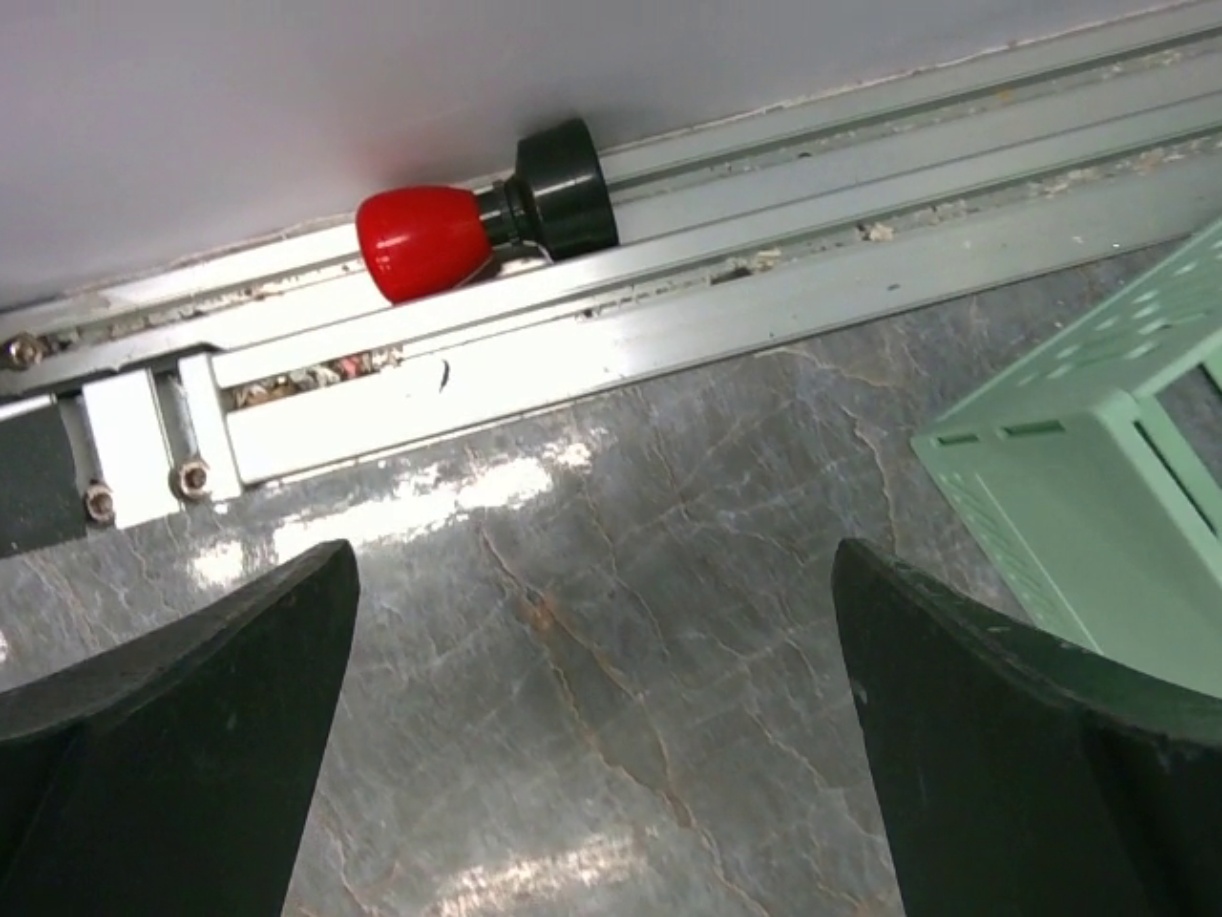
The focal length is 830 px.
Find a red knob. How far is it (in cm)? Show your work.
Pixel: (421, 230)
Edges: (362, 256), (480, 222)
Span in pixels = sqrt((480 - 362)^2 + (256 - 222)^2) = 123 px
Real span: about 3.6 cm
Depth = focal length * real span / span in pixels = 830 * 3.6 / 123 = 24.3 cm
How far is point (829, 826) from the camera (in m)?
0.22
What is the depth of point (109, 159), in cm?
20.5
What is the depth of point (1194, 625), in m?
0.15
